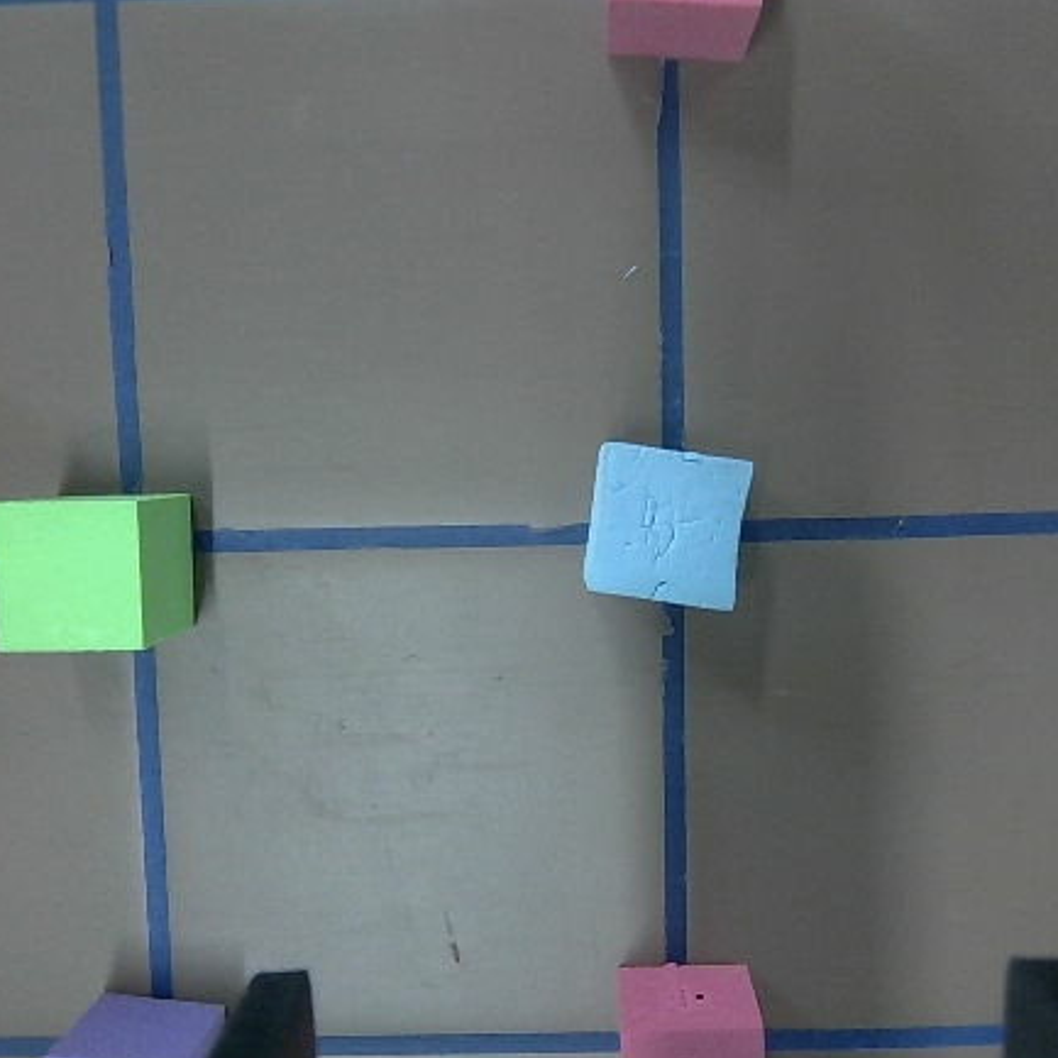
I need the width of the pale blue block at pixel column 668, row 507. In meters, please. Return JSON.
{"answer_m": 0.057}
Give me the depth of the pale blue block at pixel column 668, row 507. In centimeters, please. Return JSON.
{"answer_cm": 44.4}
